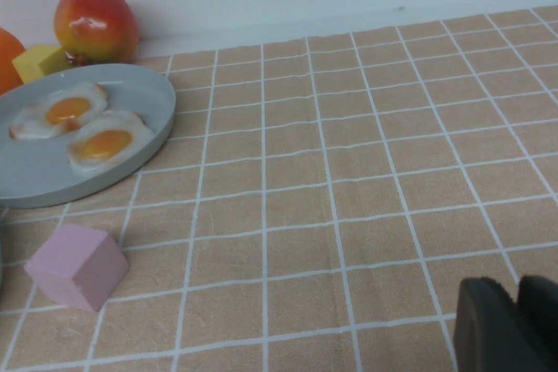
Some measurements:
Can you see whether the pink block at <77, 267> or the plate at <20, 177> is farther from the camera?
A: the plate B: the pink block
A

Would a 3 centimetres slot accommodate the pink block at <77, 267> widthwise?
A: Yes B: No
B

